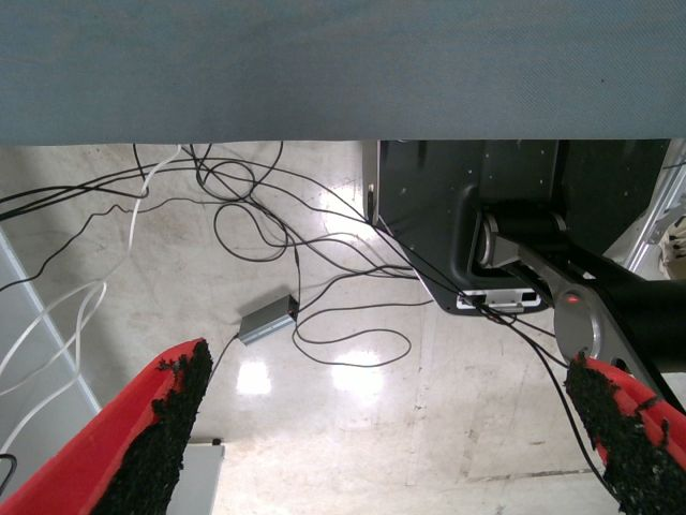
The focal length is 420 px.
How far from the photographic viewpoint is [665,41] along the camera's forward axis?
213 millimetres

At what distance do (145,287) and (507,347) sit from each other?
1.413 metres

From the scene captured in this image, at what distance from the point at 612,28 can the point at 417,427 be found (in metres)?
2.012

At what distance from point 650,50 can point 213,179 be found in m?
1.177

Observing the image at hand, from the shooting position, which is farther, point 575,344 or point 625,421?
point 575,344

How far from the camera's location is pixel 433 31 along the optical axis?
20.6cm

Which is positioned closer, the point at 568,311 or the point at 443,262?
the point at 568,311

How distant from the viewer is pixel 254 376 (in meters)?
1.767

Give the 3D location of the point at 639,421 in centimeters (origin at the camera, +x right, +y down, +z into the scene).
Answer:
(5.3, 2.9, 7.6)

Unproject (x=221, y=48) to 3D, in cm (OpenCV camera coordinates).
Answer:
(-6.4, -10.6, 20.6)

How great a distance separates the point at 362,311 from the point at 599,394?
1506 millimetres

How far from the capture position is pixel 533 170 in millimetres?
926

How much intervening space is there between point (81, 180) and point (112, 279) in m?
0.380

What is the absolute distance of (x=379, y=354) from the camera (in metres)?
1.717

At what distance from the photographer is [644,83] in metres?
0.224

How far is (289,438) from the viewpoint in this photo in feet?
6.612

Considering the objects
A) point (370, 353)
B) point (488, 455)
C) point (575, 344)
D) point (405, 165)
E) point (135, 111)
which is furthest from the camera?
point (488, 455)

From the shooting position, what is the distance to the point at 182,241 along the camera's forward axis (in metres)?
1.377

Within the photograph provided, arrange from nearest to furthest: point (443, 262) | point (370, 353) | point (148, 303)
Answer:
1. point (443, 262)
2. point (148, 303)
3. point (370, 353)

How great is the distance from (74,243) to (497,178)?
132.0 cm

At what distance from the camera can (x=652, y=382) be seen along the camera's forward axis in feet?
1.467

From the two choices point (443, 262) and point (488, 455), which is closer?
point (443, 262)

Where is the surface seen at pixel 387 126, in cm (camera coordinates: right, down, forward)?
(2.1, -7.6, 23.1)
